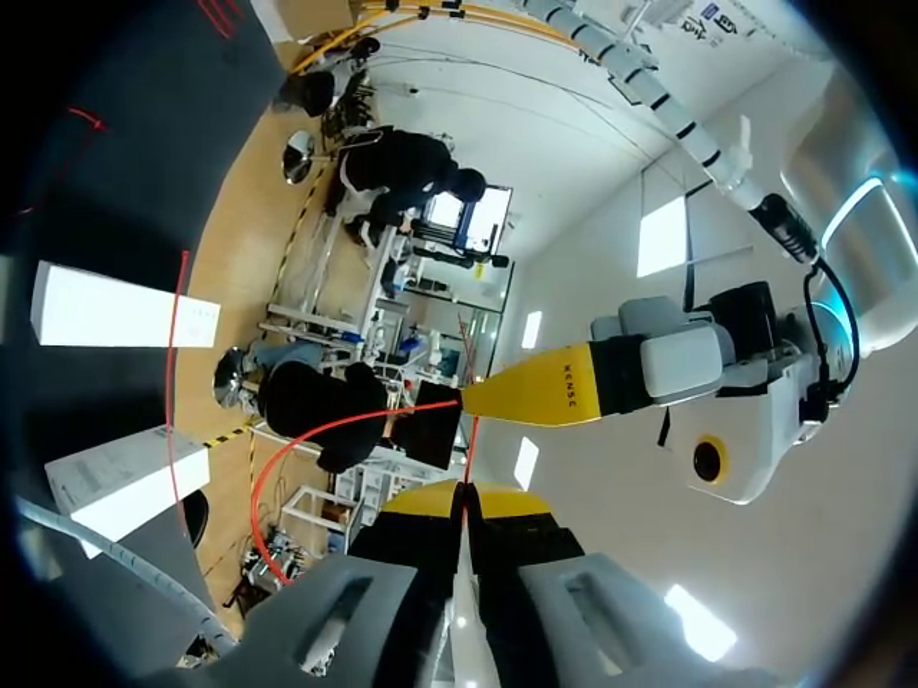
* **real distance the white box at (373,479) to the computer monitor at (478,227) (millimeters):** 3790
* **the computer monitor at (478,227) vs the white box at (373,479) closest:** computer monitor
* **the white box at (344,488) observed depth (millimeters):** 4087
